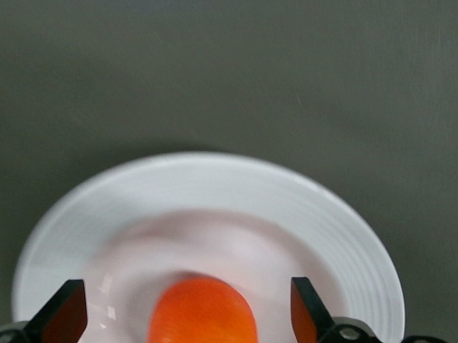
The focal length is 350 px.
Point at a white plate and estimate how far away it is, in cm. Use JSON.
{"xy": [218, 192], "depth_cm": 17.7}
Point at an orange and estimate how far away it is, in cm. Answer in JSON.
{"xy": [201, 328], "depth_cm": 16.6}
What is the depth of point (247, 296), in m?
0.21
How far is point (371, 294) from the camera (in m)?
0.19
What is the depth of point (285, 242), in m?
0.19
